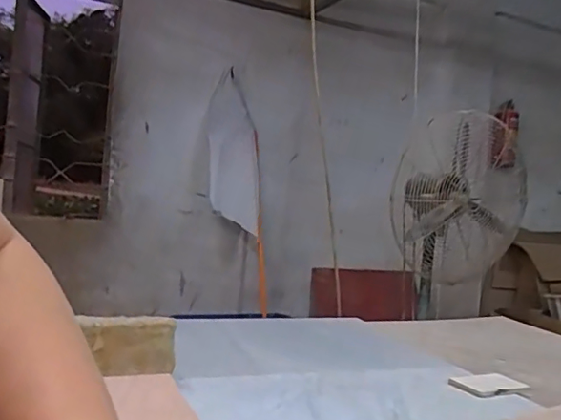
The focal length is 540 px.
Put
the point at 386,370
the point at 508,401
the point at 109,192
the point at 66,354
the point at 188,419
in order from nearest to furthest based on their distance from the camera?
the point at 66,354
the point at 188,419
the point at 508,401
the point at 386,370
the point at 109,192

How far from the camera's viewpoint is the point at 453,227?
1.75 meters

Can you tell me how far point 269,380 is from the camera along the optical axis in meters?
0.88

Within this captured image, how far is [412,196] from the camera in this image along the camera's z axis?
1.80 m

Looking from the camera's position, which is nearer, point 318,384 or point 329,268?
point 318,384

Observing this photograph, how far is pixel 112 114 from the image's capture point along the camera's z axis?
2.67m

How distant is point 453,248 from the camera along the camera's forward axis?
5.775ft

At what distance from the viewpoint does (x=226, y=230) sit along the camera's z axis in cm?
294.5

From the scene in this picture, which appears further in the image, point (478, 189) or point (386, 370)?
point (478, 189)

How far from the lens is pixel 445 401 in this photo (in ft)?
2.83

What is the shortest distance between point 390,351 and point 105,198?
6.502ft

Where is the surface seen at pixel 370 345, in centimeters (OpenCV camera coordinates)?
(20.3, 30.3, 120.5)

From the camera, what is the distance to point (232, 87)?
2.88 metres

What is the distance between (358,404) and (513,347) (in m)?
0.70

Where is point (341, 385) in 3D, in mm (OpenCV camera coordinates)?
(101, 292, 895)

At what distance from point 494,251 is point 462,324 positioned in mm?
388

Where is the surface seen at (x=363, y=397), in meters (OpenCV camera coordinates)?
(0.130, 0.294, 0.842)

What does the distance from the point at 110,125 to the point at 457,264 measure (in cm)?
181.8

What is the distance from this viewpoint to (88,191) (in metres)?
2.72

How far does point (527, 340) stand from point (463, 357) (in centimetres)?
33.9

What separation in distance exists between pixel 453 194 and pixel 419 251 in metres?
0.22

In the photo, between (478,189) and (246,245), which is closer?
(478,189)

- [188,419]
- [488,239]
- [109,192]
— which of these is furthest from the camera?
[109,192]
